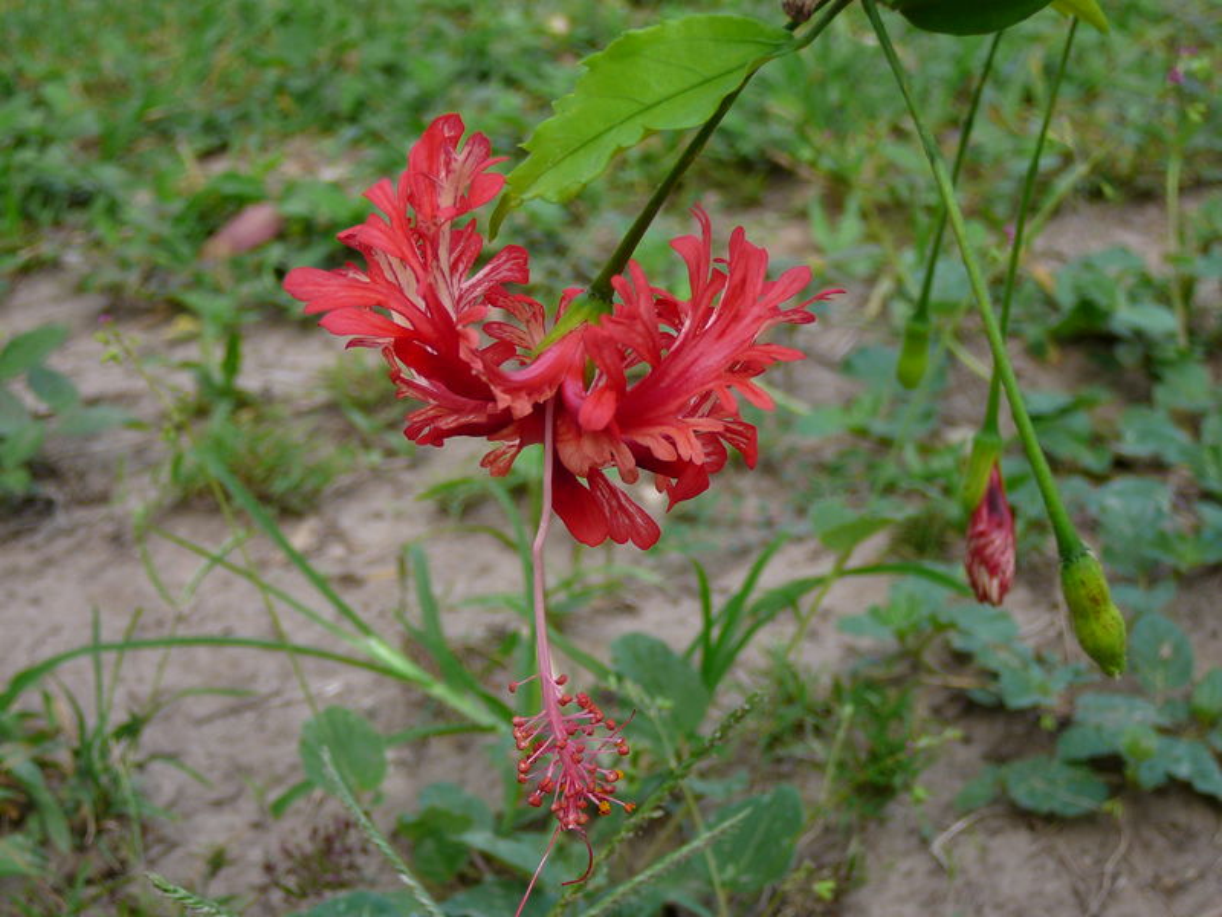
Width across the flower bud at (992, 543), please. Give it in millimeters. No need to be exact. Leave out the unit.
6

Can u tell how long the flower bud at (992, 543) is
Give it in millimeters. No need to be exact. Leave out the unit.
20

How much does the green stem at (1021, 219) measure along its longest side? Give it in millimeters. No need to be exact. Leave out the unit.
60

